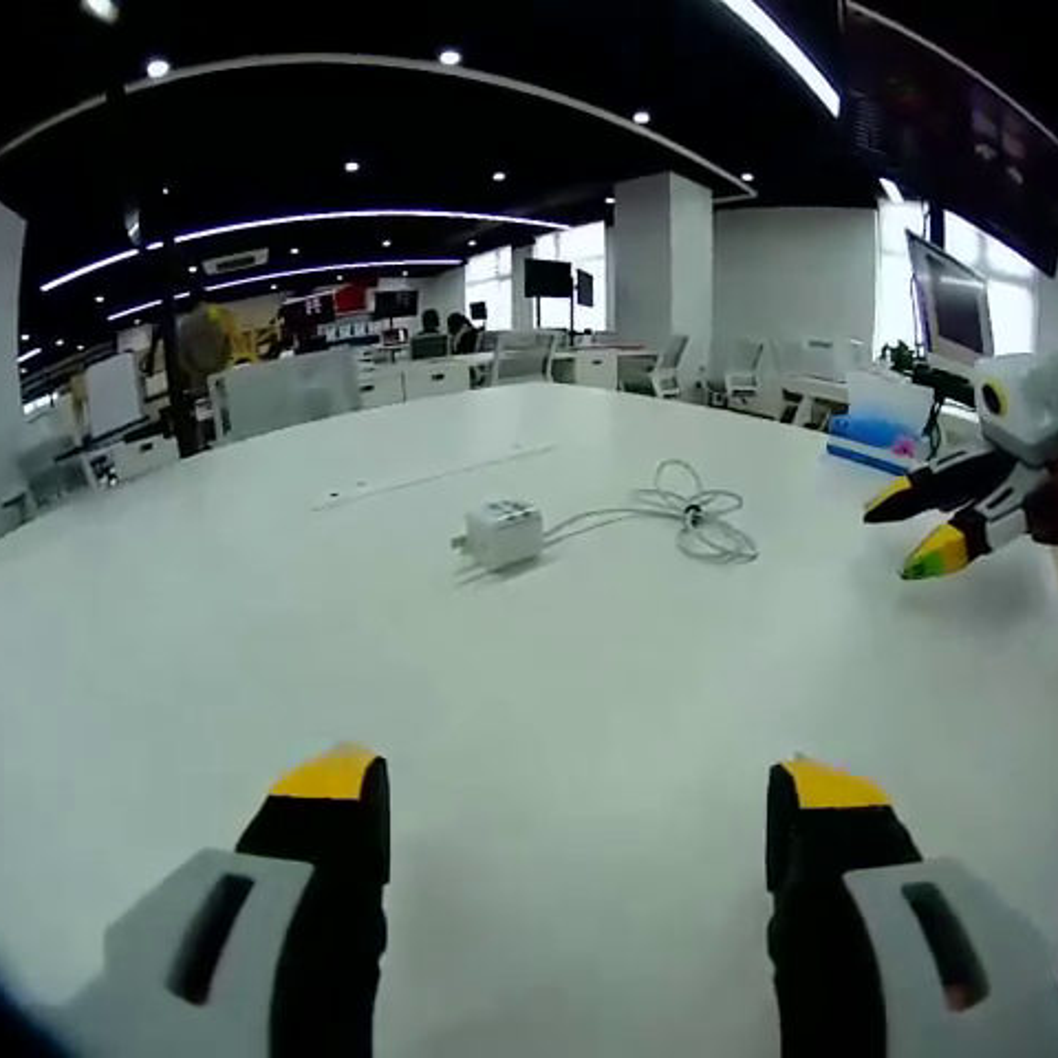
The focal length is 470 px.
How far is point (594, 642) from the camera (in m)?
0.236
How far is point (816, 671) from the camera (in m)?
0.203
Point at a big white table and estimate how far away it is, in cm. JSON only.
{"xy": [556, 684], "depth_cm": 20.8}
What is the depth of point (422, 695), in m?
0.200
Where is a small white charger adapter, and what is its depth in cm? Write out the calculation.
Pixel: (501, 532)
Edge pixels: (461, 535), (543, 535)
Span in pixels = 543 - 461 = 82 px
Actual span ≈ 5.4 cm
Distance from the camera = focal length * actual span / span in pixels = 470 * 5.4 / 82 = 31.0 cm
